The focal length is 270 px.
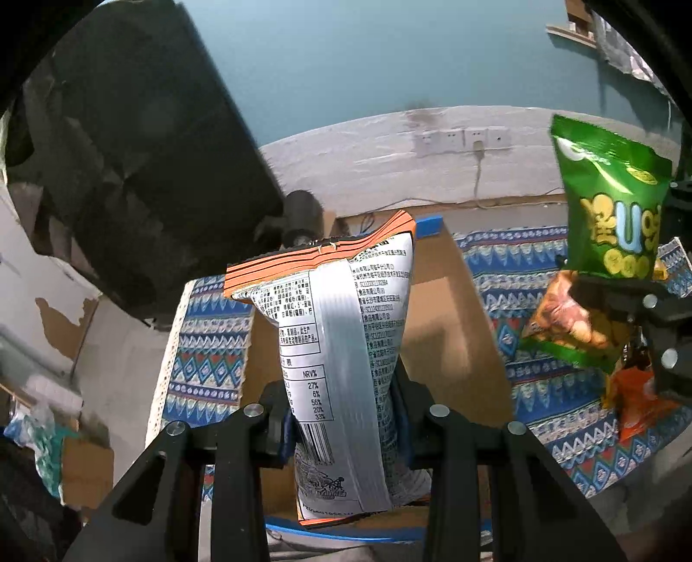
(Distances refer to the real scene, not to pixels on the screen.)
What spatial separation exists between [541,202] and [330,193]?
86.8 centimetres

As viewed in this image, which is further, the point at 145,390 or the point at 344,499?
the point at 145,390

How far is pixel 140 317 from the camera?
921 millimetres

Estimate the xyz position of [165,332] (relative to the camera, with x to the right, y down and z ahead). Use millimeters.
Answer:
(-843, 195, 1042)

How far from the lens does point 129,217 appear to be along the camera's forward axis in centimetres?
38.7

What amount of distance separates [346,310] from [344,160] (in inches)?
33.91

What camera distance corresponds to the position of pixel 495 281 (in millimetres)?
319

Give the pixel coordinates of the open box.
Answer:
(450,329)

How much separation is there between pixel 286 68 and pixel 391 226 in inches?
30.54

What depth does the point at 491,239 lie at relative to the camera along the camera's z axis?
0.35 metres

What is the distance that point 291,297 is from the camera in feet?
0.28

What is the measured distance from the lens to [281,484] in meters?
0.23

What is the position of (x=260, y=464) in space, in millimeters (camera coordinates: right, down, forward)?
(-24, 51, 63)

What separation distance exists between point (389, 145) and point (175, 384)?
0.87 meters

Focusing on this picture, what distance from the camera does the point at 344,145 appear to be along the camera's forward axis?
77.2 centimetres

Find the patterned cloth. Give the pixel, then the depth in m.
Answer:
(541, 389), 0.230 m

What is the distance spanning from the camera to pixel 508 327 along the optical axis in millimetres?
280

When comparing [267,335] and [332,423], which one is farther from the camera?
[267,335]

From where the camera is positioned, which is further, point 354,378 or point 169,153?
point 169,153
